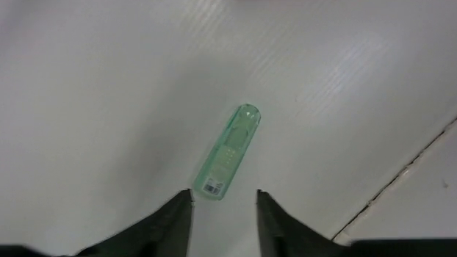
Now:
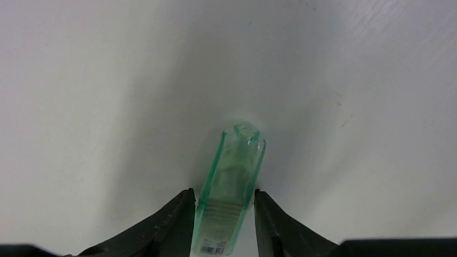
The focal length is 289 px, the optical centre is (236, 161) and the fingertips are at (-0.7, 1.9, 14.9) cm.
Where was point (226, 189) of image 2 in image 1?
[232, 141]
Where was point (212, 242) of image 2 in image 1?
[214, 182]
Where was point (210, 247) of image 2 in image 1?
[211, 186]
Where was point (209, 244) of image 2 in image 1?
[211, 183]
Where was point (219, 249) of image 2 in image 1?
[216, 189]
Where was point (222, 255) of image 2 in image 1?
[217, 196]
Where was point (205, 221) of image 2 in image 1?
[213, 163]
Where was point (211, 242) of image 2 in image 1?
[213, 182]
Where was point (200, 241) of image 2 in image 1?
[206, 180]
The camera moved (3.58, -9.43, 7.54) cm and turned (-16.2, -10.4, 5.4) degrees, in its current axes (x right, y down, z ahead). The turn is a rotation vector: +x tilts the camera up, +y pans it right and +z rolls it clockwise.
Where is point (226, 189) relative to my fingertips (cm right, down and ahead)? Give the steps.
In image 1: (232, 141)
Lens distortion: small
Corrected for the turn = (232, 141) rotated by (16.2, 10.4, -5.4) degrees = (281, 52)
Parallax in y = 52 - 189 = -137 px
Pixels from centre = 52 - 161 = -109 px
Depth = (focal length * move down - pixels from centre * move ahead) / parallax = (289 * (-9.43) - (-109) * 7.54) / (-137) = (-2725.27 - (-821.86)) / (-137) = -1903.41 / (-137) = 13.9 cm
Right of the camera = (x - centre x) * depth / focal length = (226 - 236) * 13.9 / 289 = -0.5 cm
Down from the camera = (y - centre y) * depth / focal length = (189 - 161) * 13.9 / 289 = 1.3 cm
From the fingertips = (right, down, depth) - fingertips = (-0.5, 1.3, 13.9) - (-0.7, 1.9, 14.9) = (0.2, -0.6, -1.0) cm
If I closed now, would that point be between the fingertips? maybe
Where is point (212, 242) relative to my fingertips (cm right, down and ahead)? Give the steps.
In image 1: (214, 182)
Lens distortion: small
Corrected for the turn = (214, 182) rotated by (16.2, 10.4, -5.4) degrees = (265, 99)
Parallax in y = 99 - 242 = -143 px
Pixels from centre = 99 - 161 = -62 px
Depth = (focal length * move down - pixels from centre * move ahead) / parallax = (289 * (-9.43) - (-62) * 7.54) / (-143) = (-2725.27 - (-467.48)) / (-143) = -2257.79 / (-143) = 15.8 cm
Right of the camera = (x - centre x) * depth / focal length = (212 - 236) * 15.8 / 289 = -1.3 cm
Down from the camera = (y - centre y) * depth / focal length = (242 - 161) * 15.8 / 289 = 4.4 cm
From the fingertips = (right, down, depth) - fingertips = (-1.3, 4.4, 15.8) - (-0.7, 1.9, 14.9) = (-0.6, 2.5, 0.9) cm
If I closed now, would that point be between the fingertips? no
